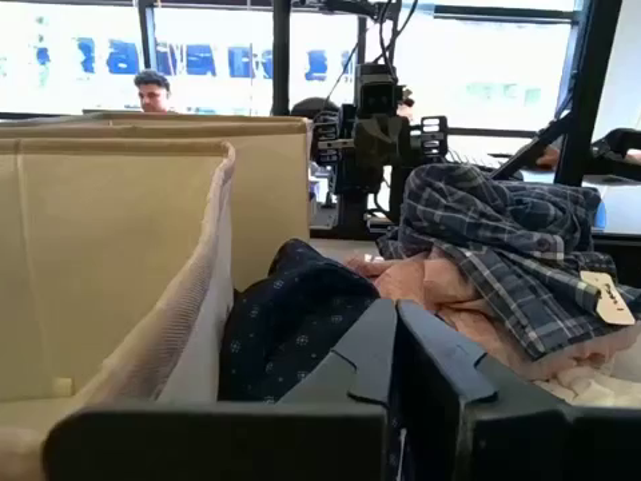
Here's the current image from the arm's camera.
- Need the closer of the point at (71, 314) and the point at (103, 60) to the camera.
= point at (71, 314)
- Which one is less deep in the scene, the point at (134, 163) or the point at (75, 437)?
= point at (75, 437)
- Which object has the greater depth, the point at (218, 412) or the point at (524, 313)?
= point at (524, 313)
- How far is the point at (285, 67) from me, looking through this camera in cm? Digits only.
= 110.3
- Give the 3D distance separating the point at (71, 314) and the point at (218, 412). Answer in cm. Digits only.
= 34.5
